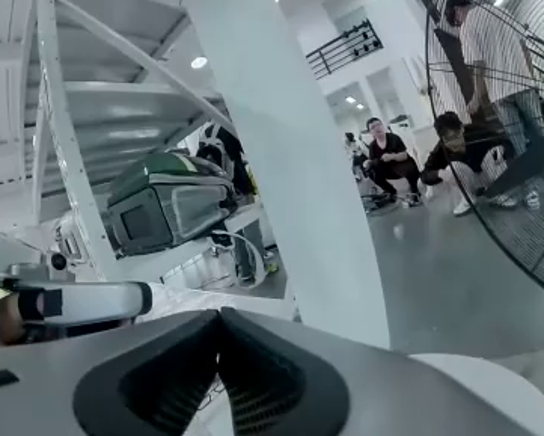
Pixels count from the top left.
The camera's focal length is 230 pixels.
Give me the depth of the surface at x=320, y=180. [millimeters] Reply in plain English. From where the picture was taken, the surface at x=320, y=180 is about 569 millimetres away.
From where this photo was taken, how far away is the surface at x=113, y=98, in millimeters? Reply in plain English. The z-distance from the camera to the surface at x=113, y=98 is 436 millimetres.
Is the surface at x=145, y=80 or the surface at x=362, y=335 the nearer one? Reply in plain English. Between the surface at x=145, y=80 and the surface at x=362, y=335, the one more in the foreground is the surface at x=362, y=335.
Which object, the surface at x=190, y=331 or the surface at x=51, y=15, has more distance to the camera? Reply in plain English. In this photo, of the surface at x=190, y=331 and the surface at x=51, y=15, the more distant one is the surface at x=51, y=15.
Estimate the distance that separates the surface at x=320, y=180 and the surface at x=190, y=331. [millimeters] Reply in plain English. distance from the surface at x=320, y=180 to the surface at x=190, y=331 is roughly 527 millimetres
Less than 7000 millimetres between the lens and the surface at x=356, y=109? (Y/N) Y
